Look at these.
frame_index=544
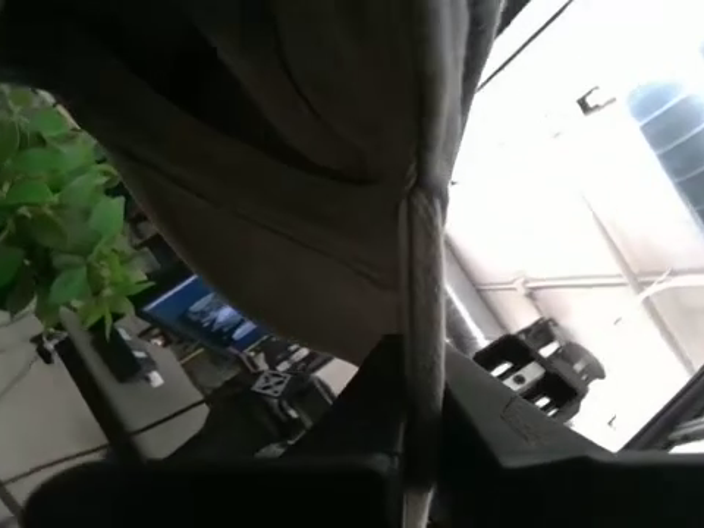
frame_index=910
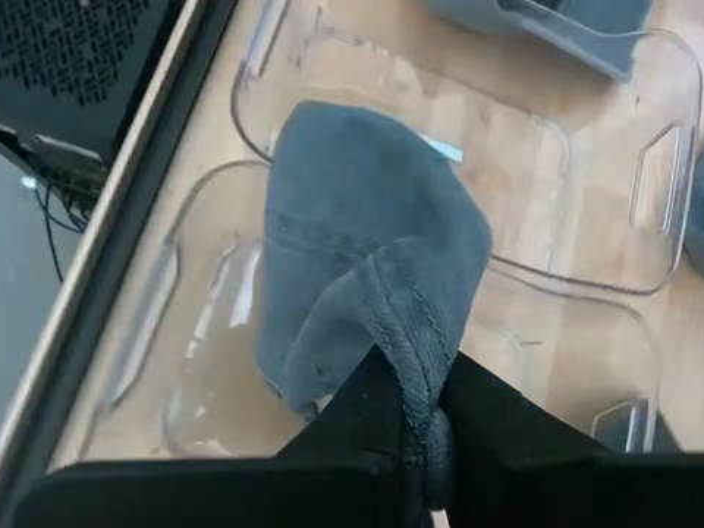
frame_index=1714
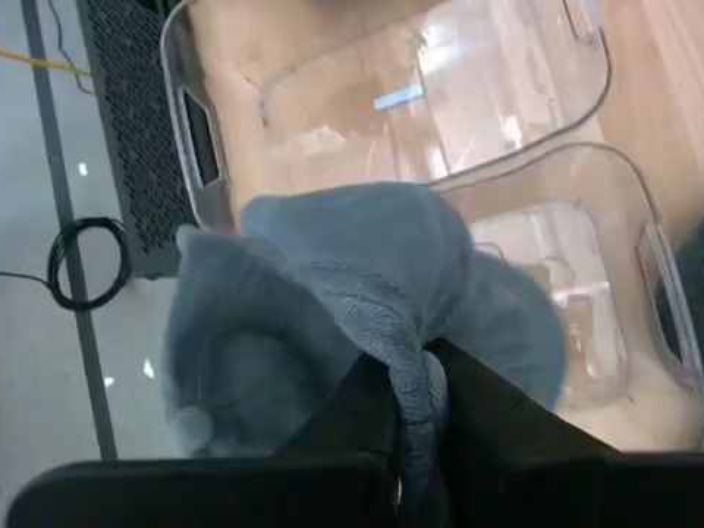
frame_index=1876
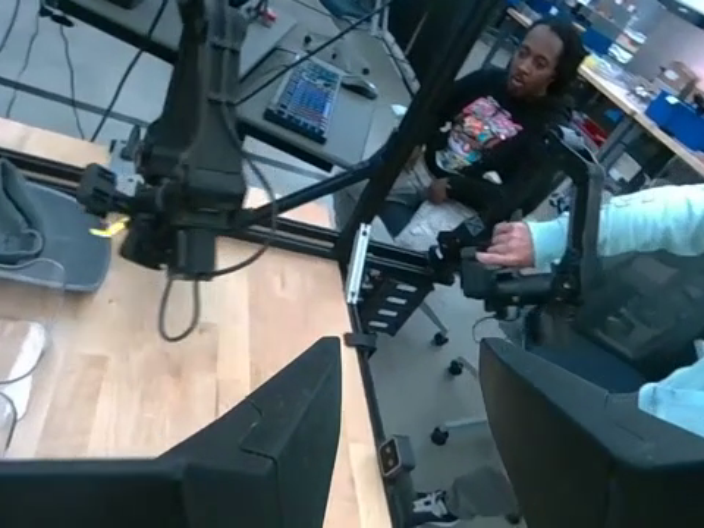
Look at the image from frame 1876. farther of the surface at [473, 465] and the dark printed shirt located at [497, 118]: the surface at [473, 465]
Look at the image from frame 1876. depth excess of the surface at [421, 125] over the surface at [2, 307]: 0.17 m
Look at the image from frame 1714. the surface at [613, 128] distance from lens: 0.32 m
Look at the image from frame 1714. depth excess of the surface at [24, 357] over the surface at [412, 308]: 1.74 m
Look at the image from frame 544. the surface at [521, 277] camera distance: 3.91 m
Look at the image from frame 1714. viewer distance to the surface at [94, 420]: 1.70 m
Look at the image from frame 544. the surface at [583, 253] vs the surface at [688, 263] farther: the surface at [583, 253]
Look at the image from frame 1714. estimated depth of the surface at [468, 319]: 0.12 m
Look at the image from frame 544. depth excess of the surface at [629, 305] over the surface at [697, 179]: 1.53 m
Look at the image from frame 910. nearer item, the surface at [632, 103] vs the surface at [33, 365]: the surface at [33, 365]
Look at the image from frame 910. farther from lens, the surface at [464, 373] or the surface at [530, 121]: the surface at [530, 121]
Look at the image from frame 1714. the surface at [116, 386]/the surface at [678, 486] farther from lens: the surface at [116, 386]
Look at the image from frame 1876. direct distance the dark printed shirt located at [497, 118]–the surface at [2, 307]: 1.45 m
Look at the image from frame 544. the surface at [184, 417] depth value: 1.18 m
